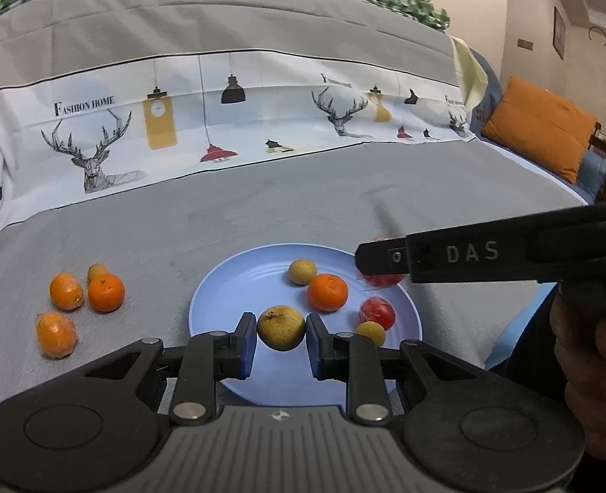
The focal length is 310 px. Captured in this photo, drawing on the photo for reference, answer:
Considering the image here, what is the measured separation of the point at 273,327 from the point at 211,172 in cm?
46.3

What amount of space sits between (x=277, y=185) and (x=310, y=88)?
1.134 feet

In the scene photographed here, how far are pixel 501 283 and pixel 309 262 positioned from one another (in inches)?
10.29

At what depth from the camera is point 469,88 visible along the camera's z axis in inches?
42.68

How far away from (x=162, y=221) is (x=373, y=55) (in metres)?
0.774

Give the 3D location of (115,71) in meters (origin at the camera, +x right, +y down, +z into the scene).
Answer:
(-0.363, -0.348, 0.458)

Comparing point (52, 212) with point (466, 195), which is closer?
point (52, 212)

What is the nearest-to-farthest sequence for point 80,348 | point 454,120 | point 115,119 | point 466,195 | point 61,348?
point 61,348 → point 80,348 → point 115,119 → point 466,195 → point 454,120

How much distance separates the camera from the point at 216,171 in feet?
1.792

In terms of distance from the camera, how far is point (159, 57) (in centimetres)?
49.6

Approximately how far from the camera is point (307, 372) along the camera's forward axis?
0.230 meters

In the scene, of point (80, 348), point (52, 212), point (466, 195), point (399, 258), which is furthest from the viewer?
point (466, 195)

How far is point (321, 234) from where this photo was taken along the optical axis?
1.338 ft

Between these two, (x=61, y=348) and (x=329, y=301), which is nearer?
(x=61, y=348)

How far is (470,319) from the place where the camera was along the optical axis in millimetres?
292

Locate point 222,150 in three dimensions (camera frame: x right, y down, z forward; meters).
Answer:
(-0.167, -0.200, 0.614)

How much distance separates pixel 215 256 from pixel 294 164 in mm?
317

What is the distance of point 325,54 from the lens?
699 mm

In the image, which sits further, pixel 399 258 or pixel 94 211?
pixel 94 211

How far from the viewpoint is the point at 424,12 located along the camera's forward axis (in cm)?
91.0

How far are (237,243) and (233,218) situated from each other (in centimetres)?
5.8

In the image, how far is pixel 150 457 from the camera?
0.139 ft

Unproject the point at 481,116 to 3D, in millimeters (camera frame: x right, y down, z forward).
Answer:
(879, -626, 1235)
